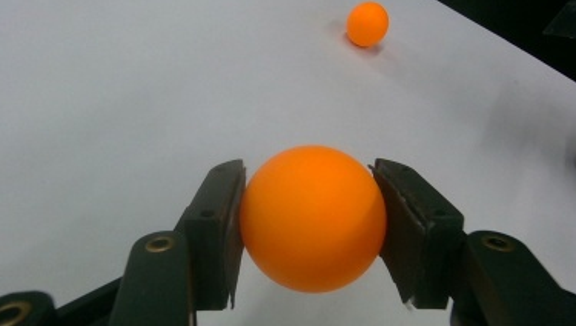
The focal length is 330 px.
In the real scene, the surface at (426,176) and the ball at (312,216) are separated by 21.5 centimeters, point to point.
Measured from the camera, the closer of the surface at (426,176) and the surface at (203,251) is the surface at (203,251).
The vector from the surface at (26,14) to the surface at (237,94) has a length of 16.3 centimeters.
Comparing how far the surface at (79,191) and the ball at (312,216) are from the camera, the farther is the surface at (79,191).
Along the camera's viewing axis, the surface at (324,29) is 33.4 centimeters out.
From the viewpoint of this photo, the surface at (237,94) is 25.1 centimeters away.
